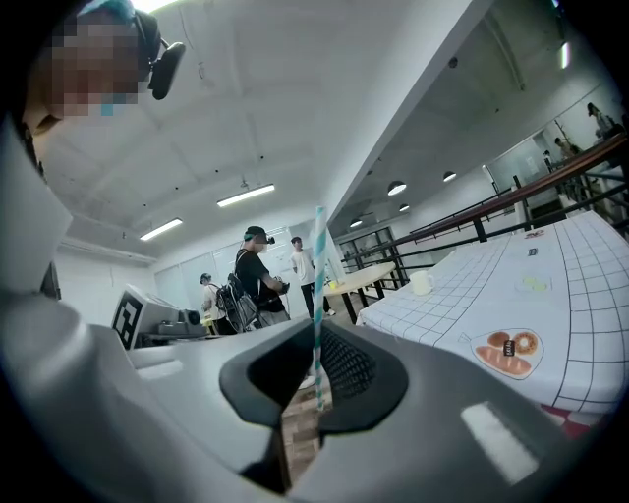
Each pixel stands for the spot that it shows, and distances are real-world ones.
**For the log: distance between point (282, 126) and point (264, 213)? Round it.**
About 7 ft.

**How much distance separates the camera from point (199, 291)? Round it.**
It's roughly 10 ft from the lens.

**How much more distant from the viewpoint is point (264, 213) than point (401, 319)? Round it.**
Depth difference is 10 ft.

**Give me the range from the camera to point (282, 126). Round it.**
Approximately 7 ft.

